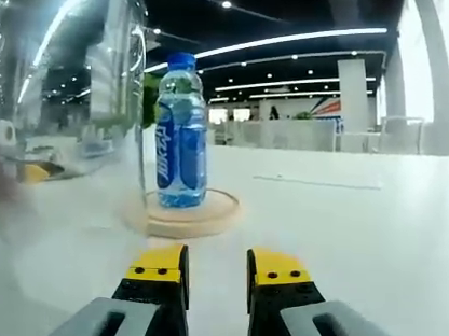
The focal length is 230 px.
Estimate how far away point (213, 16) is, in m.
3.414
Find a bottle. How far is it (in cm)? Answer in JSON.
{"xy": [180, 131], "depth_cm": 28.1}
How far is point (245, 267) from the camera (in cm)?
17.3
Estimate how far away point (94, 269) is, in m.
0.151
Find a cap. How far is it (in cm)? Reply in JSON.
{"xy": [180, 60], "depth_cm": 29.4}
